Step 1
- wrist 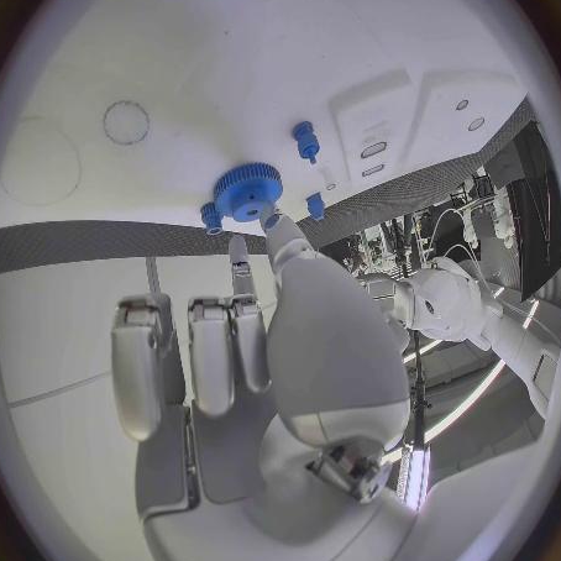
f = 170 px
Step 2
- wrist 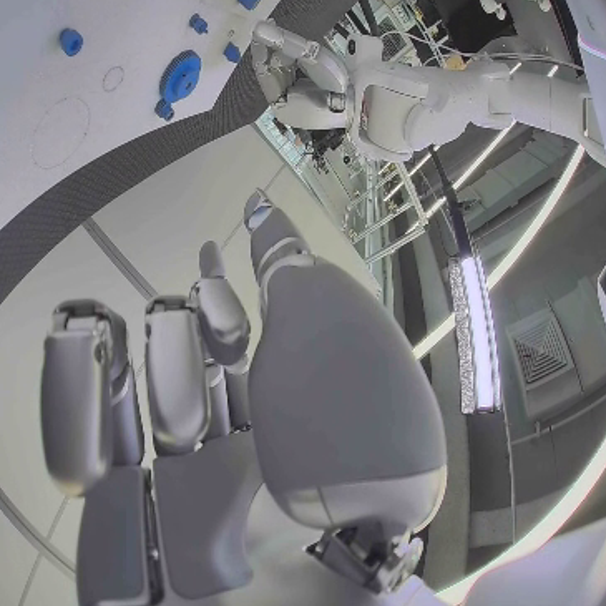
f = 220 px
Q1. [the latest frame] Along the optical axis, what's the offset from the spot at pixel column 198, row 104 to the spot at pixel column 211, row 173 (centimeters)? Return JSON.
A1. {"value_cm": 69.4}

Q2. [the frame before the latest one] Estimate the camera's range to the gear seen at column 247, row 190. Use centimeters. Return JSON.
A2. {"value_cm": 12.3}

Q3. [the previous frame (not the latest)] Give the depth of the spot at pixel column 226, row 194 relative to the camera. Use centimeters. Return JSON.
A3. {"value_cm": 12.1}

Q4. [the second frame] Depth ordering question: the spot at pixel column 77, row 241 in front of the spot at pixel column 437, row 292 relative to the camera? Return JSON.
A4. {"value": true}

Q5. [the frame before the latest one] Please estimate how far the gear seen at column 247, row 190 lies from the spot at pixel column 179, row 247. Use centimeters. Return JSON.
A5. {"value_cm": 18.5}

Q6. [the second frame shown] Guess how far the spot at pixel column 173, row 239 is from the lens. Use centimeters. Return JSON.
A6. {"value_cm": 86.0}

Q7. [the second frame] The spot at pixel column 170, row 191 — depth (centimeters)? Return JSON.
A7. {"value_cm": 84.8}

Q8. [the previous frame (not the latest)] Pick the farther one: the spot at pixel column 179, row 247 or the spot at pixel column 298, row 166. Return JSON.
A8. {"value": "spot at pixel column 179, row 247"}

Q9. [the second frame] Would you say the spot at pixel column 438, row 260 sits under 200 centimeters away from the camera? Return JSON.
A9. {"value": false}

